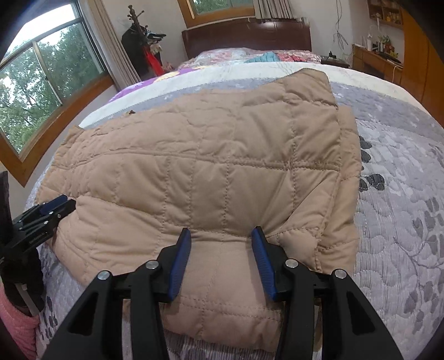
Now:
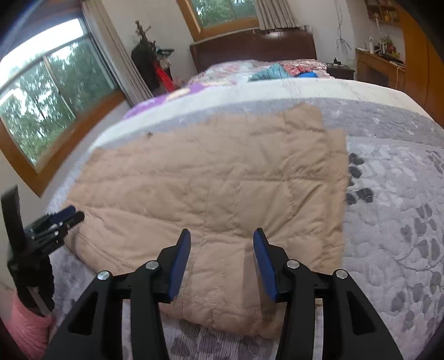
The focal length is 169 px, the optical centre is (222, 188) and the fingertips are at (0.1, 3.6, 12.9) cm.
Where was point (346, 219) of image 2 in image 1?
[358, 208]
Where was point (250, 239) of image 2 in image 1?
[246, 237]
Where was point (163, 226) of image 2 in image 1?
[141, 218]
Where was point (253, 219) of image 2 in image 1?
[250, 215]
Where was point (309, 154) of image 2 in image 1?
[319, 135]
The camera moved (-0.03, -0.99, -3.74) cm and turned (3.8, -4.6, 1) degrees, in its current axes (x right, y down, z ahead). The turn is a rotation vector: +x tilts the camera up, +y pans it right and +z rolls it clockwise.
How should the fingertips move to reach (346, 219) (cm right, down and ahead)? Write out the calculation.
Same point in image 1: (358, 208)
Lens distortion: too large to triangulate
Depth ≈ 13.9 cm
Right of the camera ≈ 12.9 cm
Down from the camera ≈ 3.2 cm
From the fingertips = (right, down, depth) − fingertips = (12.9, 3.2, 13.9) − (0.1, 3.6, 12.9) = (12.8, -0.4, 1.0) cm
Would the fingertips close on that exact spot? no
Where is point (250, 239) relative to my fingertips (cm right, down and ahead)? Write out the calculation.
Same point in image 1: (246, 237)
Lens distortion: too large to triangulate
Depth ≈ 13.0 cm
Right of the camera ≈ 2.3 cm
Down from the camera ≈ 4.0 cm
From the fingertips = (right, down, depth) − fingertips = (2.3, 4.0, 13.0) − (0.1, 3.6, 12.9) = (2.2, 0.4, 0.1) cm
Would the fingertips close on that exact spot? maybe
